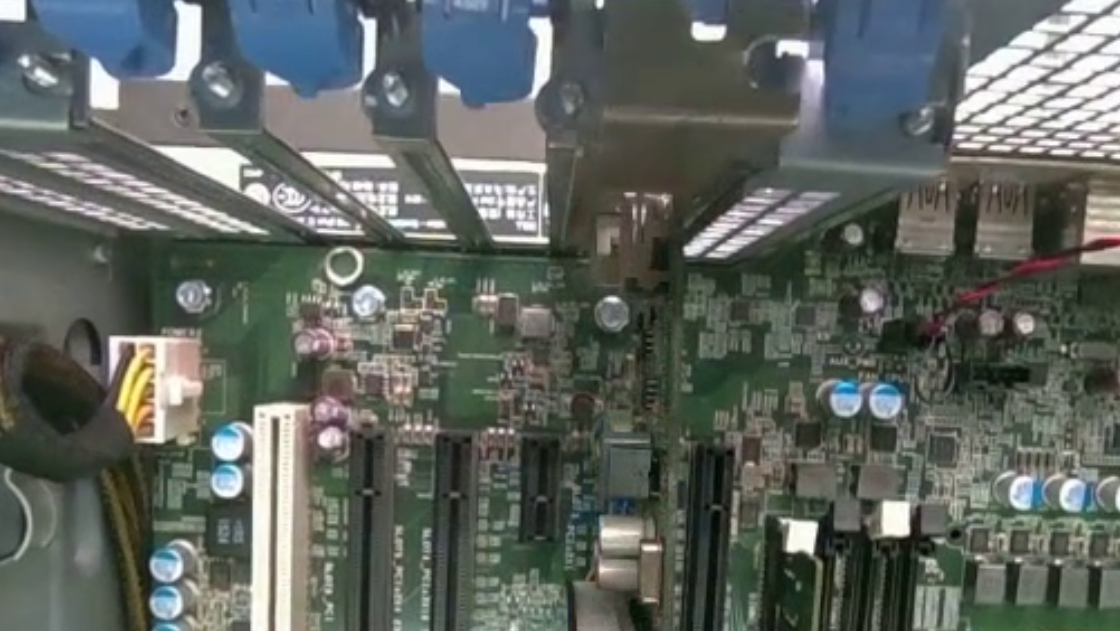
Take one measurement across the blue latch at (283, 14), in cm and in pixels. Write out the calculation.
Physical size ≈ 1.2 cm
Edge pixels: (233, 24), (352, 2)
Size in the image = √((352 − 233)² + (24 − 2)²) = 121 px
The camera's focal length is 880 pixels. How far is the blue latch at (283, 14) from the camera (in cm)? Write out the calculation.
Distance from the camera = focal length × physical size / size in the image = 880 × 1.2 / 121 = 8.7 cm
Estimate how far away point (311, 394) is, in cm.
21.3
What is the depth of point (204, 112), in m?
0.102
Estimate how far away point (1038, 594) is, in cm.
21.3
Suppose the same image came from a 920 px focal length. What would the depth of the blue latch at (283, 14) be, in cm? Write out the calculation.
Distance from the camera = focal length × physical size / size in the image = 920 × 1.2 / 121 = 9.1 cm
